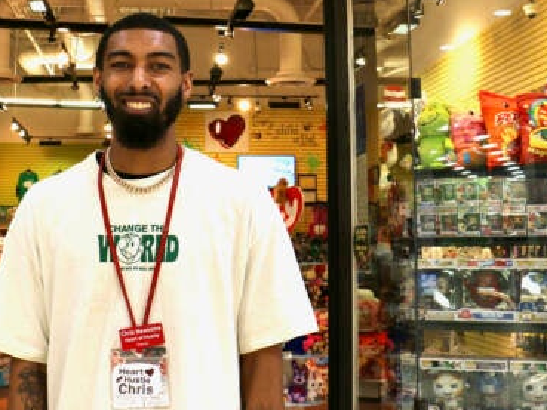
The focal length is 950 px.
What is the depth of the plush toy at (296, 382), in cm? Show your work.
Endpoints: (295, 356), (297, 403)
True size ~ 29.7 cm
Size in the image = sqrt((297 - 295)**2 + (403 - 356)**2) = 47 px
Depth = focal length * true size / size in the image = 950 * 29.7 / 47 = 600.3 cm
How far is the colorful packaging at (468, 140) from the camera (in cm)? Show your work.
Endpoints: (465, 113), (473, 169)
True size ~ 30.0 cm
Size in the image = sqrt((473 - 465)**2 + (169 - 113)**2) = 57 px
Depth = focal length * true size / size in the image = 950 * 30.0 / 57 = 500.0 cm
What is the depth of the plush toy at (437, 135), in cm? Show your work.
Endpoints: (431, 101), (436, 170)
True size ~ 37.3 cm
Size in the image = sqrt((436 - 431)**2 + (170 - 101)**2) = 69 px
Depth = focal length * true size / size in the image = 950 * 37.3 / 69 = 513.6 cm
